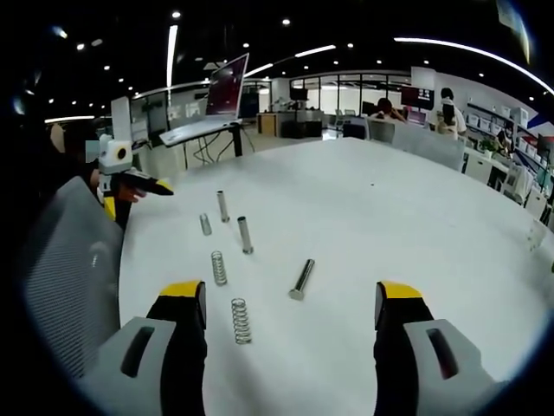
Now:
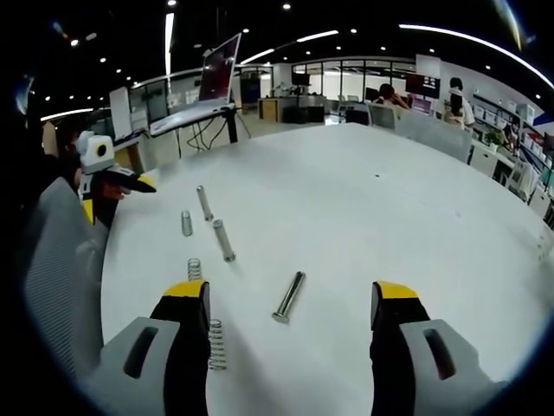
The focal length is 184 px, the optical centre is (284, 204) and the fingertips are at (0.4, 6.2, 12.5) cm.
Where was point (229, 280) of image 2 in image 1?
[249, 268]
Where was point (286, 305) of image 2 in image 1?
[301, 283]
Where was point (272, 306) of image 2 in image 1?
[288, 286]
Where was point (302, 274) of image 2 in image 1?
[312, 261]
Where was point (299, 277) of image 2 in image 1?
[310, 263]
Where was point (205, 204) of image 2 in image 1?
[224, 206]
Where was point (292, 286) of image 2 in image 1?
[304, 270]
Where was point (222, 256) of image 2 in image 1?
[241, 249]
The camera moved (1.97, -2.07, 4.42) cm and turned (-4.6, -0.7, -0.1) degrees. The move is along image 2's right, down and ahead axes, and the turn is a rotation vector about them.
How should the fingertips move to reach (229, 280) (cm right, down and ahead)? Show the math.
Same point in image 1: (249, 268)
Lens distortion: too large to triangulate
Depth by eye ≈ 19.0 cm
Right of the camera ≈ -6.2 cm
Down from the camera ≈ 8.6 cm
Offset = (right, down, depth) - fingertips = (-6.2, 8.6, 19.0) - (0.4, 6.2, 12.5) = (-6.6, 2.4, 6.5) cm
Between the fingers? no
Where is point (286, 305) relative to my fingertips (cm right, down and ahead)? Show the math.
Same point in image 1: (301, 283)
Lens distortion: too large to triangulate
Depth by eye ≈ 16.0 cm
Right of the camera ≈ 0.2 cm
Down from the camera ≈ 9.9 cm
Offset = (right, down, depth) - fingertips = (0.2, 9.9, 16.0) - (0.4, 6.2, 12.5) = (-0.2, 3.7, 3.5) cm
Between the fingers? no
